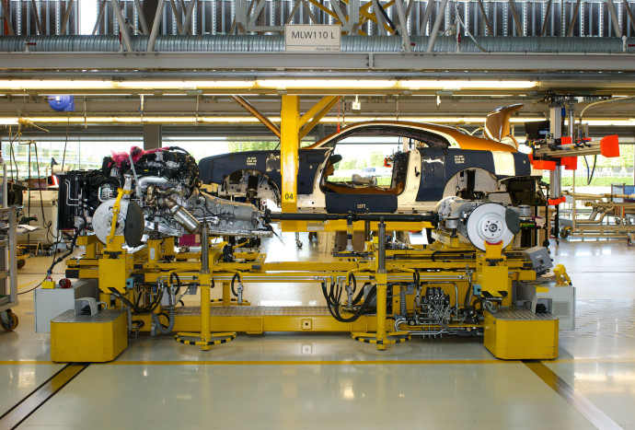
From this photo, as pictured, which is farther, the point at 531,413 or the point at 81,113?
the point at 81,113

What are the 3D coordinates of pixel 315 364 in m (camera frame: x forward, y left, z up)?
(4.64, 0.02, -1.24)

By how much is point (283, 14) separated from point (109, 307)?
31.6ft

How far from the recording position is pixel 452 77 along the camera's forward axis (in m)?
6.73

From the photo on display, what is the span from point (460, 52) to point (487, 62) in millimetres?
339

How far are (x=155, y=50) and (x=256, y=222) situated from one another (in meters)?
2.38

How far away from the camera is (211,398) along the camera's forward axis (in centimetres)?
392

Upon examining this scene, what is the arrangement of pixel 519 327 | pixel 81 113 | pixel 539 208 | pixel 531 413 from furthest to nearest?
pixel 81 113
pixel 539 208
pixel 519 327
pixel 531 413

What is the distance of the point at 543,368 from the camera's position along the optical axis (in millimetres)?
4543

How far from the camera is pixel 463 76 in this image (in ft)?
22.0

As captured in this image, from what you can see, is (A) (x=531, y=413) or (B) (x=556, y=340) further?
(B) (x=556, y=340)

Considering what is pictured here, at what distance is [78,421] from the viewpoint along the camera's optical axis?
3.53 metres

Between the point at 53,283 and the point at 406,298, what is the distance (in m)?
3.31

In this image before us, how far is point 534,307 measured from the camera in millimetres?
4992

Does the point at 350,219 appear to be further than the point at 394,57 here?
No

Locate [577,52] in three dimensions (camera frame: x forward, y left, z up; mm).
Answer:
(6691, -3119, 1954)

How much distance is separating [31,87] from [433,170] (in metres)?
5.50

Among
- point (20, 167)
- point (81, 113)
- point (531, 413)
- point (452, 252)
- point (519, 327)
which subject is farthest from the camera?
point (20, 167)

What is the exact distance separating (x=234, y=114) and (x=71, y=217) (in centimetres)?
764

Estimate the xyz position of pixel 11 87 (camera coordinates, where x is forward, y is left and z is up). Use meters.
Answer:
(7.08, 3.89, 1.62)

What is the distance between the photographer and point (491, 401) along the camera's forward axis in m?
3.86

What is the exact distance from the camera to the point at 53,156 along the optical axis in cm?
1936

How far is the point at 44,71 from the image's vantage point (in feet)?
22.1
